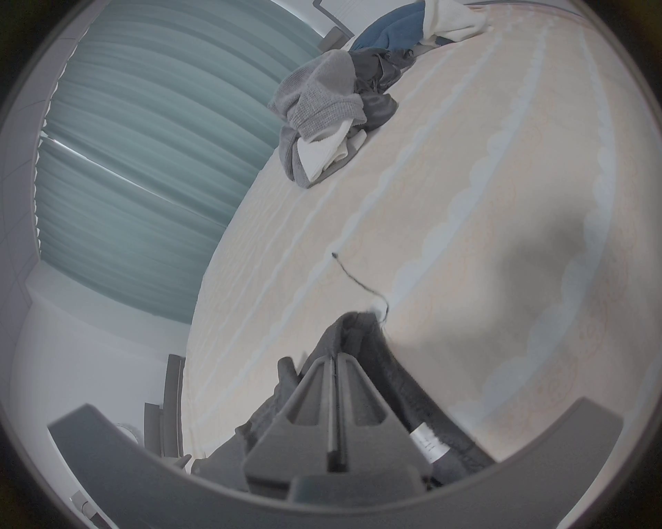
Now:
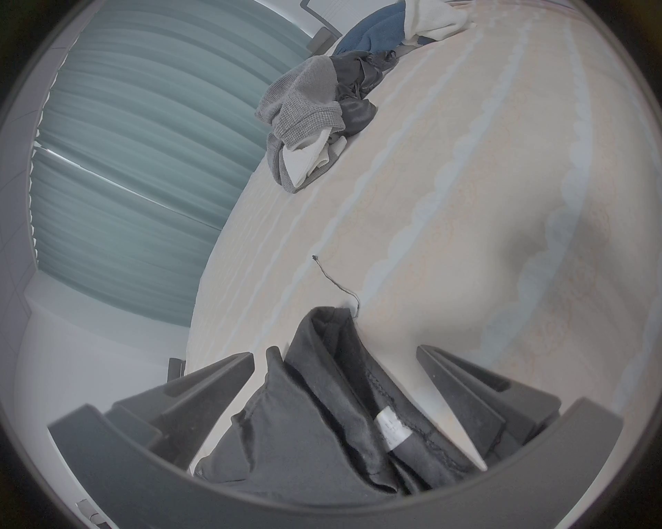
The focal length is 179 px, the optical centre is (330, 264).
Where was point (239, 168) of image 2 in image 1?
[245, 165]
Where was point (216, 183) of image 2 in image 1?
[222, 180]
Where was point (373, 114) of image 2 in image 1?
[394, 110]
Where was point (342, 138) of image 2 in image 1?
[362, 132]
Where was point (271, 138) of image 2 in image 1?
[285, 131]
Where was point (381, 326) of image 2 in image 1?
[416, 332]
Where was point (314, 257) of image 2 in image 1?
[334, 255]
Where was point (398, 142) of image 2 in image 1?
[425, 137]
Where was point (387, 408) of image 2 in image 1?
[423, 425]
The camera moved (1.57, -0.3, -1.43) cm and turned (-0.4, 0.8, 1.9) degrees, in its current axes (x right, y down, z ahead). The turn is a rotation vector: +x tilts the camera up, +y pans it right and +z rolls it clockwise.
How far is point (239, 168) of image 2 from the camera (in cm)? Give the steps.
Same point in image 1: (245, 165)
Lens distortion: too large to triangulate
Depth by eye ~ 119.1 cm
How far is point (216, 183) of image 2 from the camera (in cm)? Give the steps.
Same point in image 1: (222, 180)
Lens distortion: too large to triangulate
Depth by eye ~ 119.0 cm
